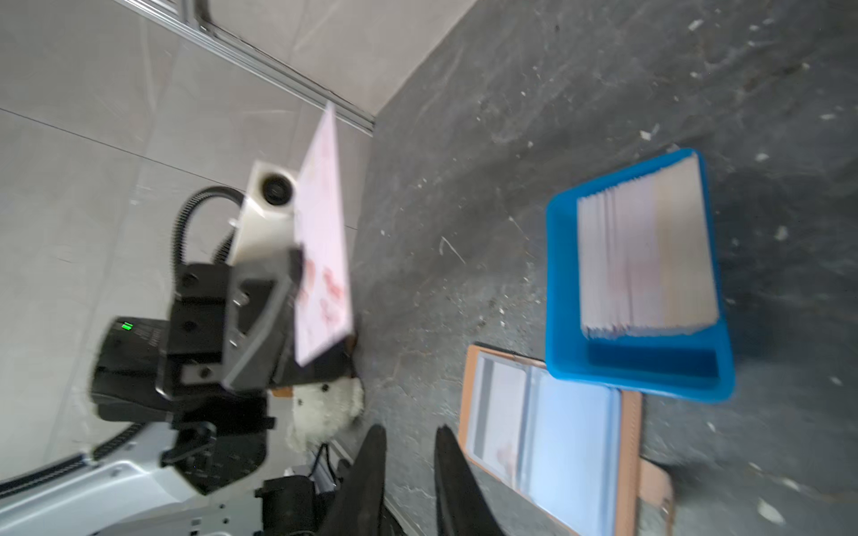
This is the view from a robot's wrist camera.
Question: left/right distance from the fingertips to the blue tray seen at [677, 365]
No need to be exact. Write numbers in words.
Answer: right: one hundred sixty-six millimetres

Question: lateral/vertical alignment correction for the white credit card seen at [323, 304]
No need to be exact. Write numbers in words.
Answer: left: thirty-three millimetres / up: twenty-nine millimetres

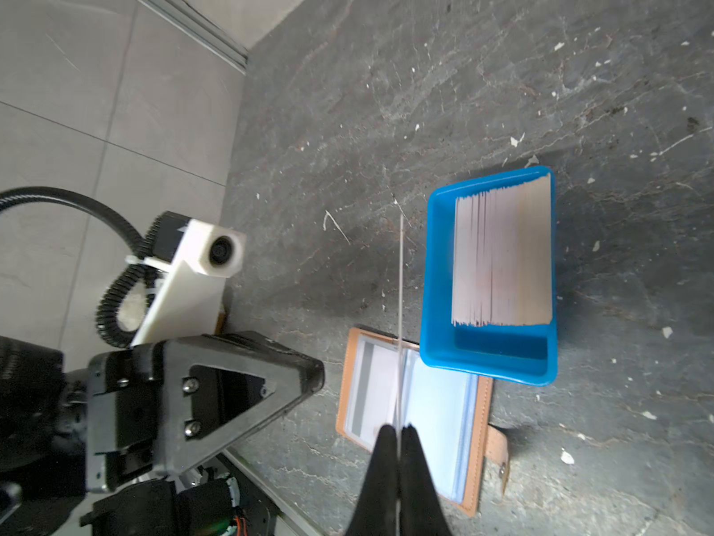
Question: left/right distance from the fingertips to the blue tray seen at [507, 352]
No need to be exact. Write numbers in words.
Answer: right: eighty-one millimetres

